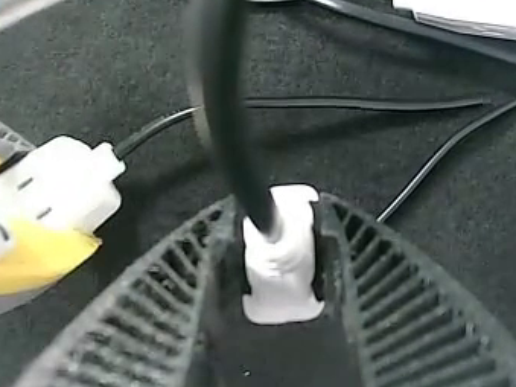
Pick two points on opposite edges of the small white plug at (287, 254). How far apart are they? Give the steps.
Actual size: about 1.3 cm
Edge pixels: (243, 256), (315, 253)
Apparent size = sqrt((315 - 243)^2 + (256 - 253)^2) = 72 px
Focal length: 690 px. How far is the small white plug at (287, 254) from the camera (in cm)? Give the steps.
Depth = focal length * actual size / apparent size = 690 * 1.3 / 72 = 12.5 cm
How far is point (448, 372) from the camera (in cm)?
8.8
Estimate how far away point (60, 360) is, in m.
0.089
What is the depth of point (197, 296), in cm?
10.3
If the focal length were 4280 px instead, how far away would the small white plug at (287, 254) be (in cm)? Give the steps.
Depth = focal length * actual size / apparent size = 4280 * 1.3 / 72 = 77.3 cm
